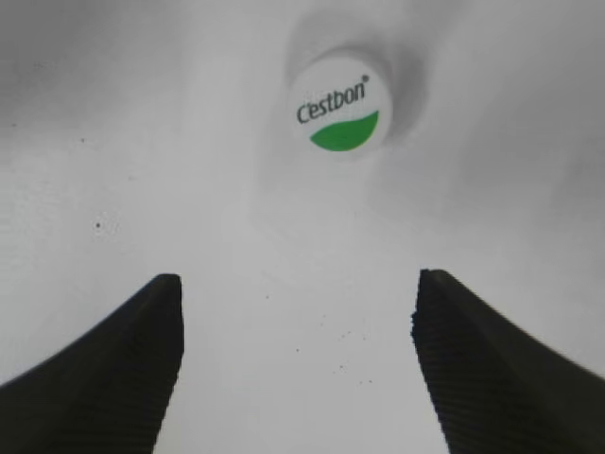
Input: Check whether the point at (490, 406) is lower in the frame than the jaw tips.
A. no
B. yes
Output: B
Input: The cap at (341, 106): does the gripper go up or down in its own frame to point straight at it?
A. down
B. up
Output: B
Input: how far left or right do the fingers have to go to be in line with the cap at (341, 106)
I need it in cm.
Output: 1.3 cm right
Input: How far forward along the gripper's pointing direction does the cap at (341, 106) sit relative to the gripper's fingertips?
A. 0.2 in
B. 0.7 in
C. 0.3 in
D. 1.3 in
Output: D
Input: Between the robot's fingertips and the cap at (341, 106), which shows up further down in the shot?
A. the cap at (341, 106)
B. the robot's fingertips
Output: B
